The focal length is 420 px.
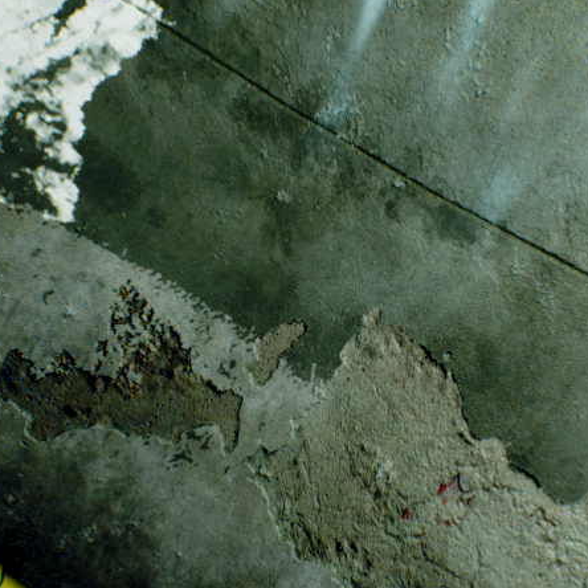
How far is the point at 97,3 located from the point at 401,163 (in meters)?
1.32

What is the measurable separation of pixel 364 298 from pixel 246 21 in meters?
1.16

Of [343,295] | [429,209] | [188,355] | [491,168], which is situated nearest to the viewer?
[491,168]

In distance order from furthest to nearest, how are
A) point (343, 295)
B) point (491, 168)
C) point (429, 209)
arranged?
point (343, 295) → point (429, 209) → point (491, 168)

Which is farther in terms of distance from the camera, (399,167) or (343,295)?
(343,295)

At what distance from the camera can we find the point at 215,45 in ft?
5.65

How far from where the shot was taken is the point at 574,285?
4.72ft

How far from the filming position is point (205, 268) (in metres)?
1.93

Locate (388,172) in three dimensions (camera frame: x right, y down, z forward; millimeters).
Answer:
(386, -482, 1671)

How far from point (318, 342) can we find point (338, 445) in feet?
1.49

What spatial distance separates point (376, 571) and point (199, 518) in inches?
32.9

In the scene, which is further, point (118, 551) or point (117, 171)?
point (118, 551)

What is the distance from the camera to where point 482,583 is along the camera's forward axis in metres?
1.52

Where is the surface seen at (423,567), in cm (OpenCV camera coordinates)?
(53, 111, 164)

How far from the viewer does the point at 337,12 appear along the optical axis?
1.57 metres

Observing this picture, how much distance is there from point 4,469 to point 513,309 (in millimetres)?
2367

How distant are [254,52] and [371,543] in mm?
2047

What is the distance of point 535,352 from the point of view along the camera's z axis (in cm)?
151

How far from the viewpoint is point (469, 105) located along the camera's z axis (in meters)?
1.50

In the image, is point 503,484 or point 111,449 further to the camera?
point 111,449

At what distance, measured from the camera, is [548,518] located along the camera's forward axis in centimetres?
143

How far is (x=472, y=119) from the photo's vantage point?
1513 millimetres

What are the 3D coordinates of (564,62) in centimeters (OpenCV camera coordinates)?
(89, -75, 131)
